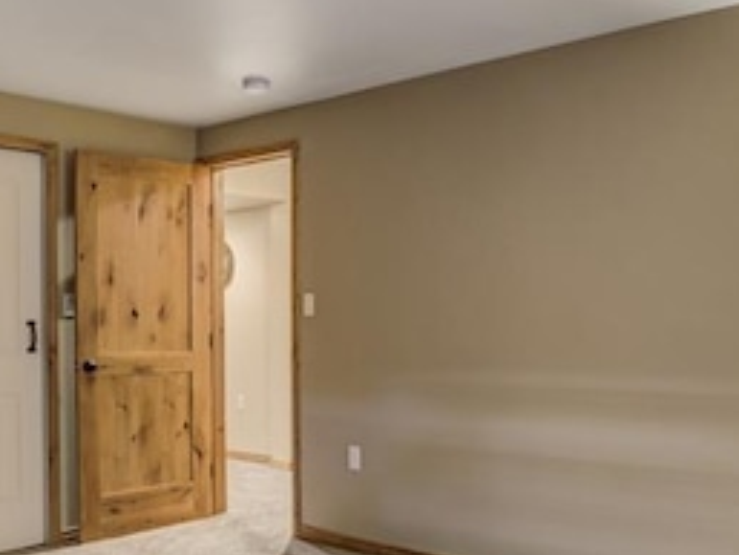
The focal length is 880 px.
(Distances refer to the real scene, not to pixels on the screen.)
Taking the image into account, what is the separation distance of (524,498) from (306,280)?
5.60ft

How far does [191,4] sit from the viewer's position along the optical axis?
10.7ft

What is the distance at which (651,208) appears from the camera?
3277mm

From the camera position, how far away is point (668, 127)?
323 centimetres

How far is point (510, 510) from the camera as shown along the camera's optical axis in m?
3.71

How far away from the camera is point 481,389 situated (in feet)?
12.7

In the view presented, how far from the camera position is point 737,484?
9.76 feet

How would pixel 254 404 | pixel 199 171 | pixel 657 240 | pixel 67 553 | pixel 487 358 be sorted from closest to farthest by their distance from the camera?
pixel 657 240 < pixel 487 358 < pixel 67 553 < pixel 199 171 < pixel 254 404

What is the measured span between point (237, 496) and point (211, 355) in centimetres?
112

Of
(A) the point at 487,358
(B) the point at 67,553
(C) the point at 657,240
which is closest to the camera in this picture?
(C) the point at 657,240

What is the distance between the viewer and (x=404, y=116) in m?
4.25

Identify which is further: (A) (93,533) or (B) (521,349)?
(A) (93,533)

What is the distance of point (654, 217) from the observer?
10.7 feet

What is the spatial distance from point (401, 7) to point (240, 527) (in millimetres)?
3018

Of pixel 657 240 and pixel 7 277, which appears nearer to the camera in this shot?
pixel 657 240

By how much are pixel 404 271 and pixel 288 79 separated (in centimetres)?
104

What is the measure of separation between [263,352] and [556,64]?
4420mm

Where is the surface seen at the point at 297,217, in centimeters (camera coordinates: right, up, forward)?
(-35, 31, 476)

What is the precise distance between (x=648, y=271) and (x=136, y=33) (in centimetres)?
219

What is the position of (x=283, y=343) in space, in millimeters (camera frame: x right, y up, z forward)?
(-653, -542, 7272)

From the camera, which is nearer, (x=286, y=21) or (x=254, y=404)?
(x=286, y=21)

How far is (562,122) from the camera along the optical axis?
3582mm

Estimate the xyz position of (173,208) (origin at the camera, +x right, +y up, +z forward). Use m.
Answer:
(-1.06, 0.38, 5.20)
